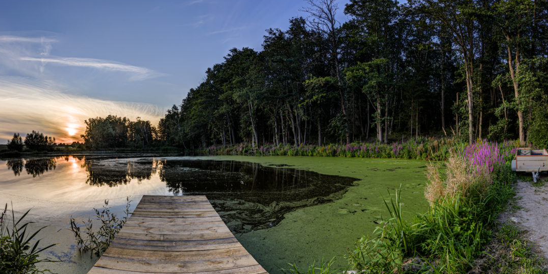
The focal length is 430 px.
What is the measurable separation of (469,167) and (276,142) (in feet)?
97.8

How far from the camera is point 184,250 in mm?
5370

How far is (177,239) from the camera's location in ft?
19.0

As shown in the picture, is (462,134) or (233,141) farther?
(233,141)

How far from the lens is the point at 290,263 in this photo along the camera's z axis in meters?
5.71

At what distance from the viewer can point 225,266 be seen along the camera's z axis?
16.2 feet

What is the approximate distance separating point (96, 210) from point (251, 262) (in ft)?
15.0

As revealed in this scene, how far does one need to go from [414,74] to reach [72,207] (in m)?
33.6

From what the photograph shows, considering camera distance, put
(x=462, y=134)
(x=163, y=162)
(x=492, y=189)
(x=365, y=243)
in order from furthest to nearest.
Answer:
(x=462, y=134) → (x=163, y=162) → (x=492, y=189) → (x=365, y=243)

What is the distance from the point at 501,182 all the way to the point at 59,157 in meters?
28.9

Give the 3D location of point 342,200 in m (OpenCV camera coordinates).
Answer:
(1.30, 1.43, 10.03)

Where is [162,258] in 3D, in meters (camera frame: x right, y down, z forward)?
(-1.42, 1.50, 5.03)

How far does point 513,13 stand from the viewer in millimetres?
25433

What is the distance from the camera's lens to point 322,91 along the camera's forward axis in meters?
33.3

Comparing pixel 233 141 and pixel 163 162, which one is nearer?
pixel 163 162

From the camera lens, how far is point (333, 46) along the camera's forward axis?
106 ft

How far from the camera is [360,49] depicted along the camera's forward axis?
33674 millimetres

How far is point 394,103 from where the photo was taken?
38.0 meters

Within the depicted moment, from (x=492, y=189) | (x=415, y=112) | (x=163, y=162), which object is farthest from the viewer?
(x=415, y=112)

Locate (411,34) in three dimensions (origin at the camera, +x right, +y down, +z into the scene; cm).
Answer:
(1024, -834, 3914)

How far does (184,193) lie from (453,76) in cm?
3077

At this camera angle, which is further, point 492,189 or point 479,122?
point 479,122

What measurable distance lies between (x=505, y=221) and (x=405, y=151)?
54.1 feet
